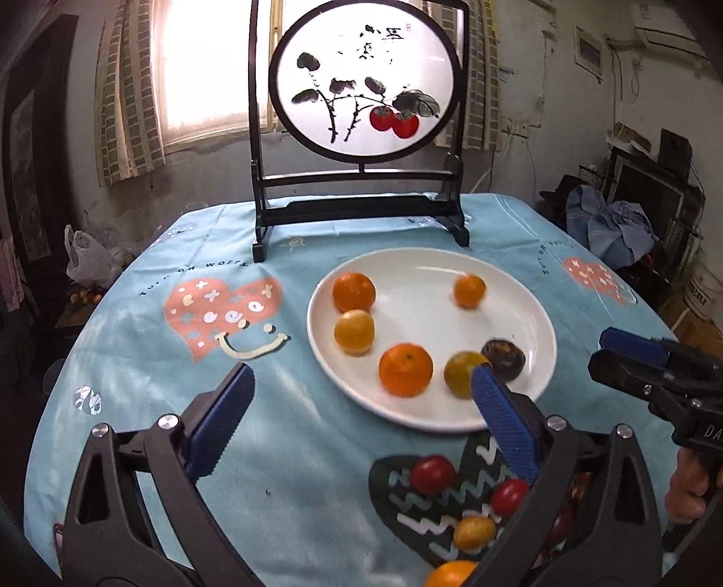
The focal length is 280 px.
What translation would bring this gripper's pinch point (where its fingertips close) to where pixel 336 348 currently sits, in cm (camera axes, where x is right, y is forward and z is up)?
(-2.3, 12.2, -2.3)

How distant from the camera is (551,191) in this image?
114.4 centimetres

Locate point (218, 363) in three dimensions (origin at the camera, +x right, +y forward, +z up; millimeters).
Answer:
(-139, 237, -75)

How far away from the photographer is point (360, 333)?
24.5 centimetres

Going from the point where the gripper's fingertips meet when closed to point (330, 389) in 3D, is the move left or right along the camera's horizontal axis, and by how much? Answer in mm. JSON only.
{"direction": "left", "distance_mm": 27}

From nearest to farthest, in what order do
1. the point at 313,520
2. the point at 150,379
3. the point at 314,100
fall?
the point at 313,520 < the point at 150,379 < the point at 314,100

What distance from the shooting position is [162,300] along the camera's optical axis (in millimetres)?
291

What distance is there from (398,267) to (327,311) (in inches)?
4.84

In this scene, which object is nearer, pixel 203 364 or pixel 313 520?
pixel 313 520

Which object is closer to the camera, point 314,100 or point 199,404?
point 199,404

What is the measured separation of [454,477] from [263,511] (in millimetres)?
141

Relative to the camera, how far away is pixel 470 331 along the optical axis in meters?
0.282

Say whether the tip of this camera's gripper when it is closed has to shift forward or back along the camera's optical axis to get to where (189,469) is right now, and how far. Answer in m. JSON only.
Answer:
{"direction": "back", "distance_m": 0.079}

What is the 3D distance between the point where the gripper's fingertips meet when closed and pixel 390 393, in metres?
0.106

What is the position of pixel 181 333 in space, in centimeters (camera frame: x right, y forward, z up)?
(-20.0, 25.9, -5.2)

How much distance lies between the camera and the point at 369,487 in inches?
6.20

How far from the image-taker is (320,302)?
28.2 centimetres

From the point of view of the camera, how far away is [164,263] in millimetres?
374

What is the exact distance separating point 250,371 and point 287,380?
0.437 ft

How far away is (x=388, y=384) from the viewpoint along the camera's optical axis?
0.689ft

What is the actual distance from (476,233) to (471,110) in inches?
24.24

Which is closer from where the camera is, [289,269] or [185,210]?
[289,269]

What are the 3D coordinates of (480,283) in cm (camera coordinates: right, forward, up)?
(13.6, 29.8, 0.4)

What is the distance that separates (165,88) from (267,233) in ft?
3.117

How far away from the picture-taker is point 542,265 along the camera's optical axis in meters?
0.388

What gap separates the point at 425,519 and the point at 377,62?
0.538 metres

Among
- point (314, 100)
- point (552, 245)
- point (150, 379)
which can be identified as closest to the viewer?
point (150, 379)
